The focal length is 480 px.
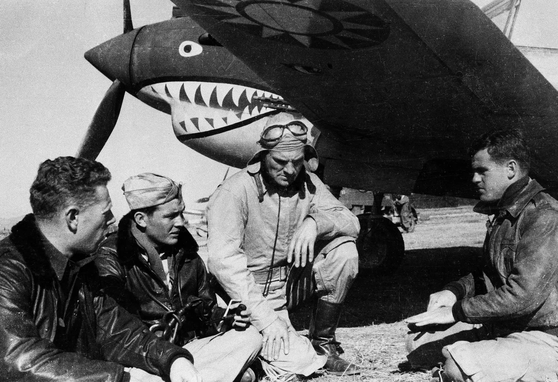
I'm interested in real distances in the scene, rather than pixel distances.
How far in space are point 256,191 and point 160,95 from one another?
3778 mm

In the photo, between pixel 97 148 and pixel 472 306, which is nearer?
pixel 472 306

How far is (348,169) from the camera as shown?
199 inches

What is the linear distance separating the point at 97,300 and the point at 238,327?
0.72 metres

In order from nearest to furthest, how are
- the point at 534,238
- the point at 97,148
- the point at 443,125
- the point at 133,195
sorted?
1. the point at 534,238
2. the point at 133,195
3. the point at 443,125
4. the point at 97,148

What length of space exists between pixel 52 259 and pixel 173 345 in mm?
560

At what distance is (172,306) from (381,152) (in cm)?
296

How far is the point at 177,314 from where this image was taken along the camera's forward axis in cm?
235

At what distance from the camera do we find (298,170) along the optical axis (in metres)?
2.86

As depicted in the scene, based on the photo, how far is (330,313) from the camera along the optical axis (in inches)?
110

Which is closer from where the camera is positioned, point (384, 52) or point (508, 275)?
point (508, 275)

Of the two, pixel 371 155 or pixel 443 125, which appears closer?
pixel 443 125

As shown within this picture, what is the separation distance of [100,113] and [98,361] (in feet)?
20.1

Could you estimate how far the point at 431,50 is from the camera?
3.24 meters

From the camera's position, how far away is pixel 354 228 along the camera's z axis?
2.89 metres

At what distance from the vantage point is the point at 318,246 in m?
2.97

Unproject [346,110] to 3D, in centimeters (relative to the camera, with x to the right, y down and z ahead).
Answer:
(61, -72, 429)

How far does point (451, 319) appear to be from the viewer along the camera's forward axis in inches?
89.0

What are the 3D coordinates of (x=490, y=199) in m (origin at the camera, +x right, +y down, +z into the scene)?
(1.07, 0.04, 2.43)

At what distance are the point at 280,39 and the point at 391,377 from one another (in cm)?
243

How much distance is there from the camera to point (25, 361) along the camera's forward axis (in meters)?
1.48

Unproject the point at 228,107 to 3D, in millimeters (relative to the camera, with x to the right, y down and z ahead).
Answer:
(-602, -996, 5730)

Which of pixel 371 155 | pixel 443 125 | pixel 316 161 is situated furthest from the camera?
pixel 371 155
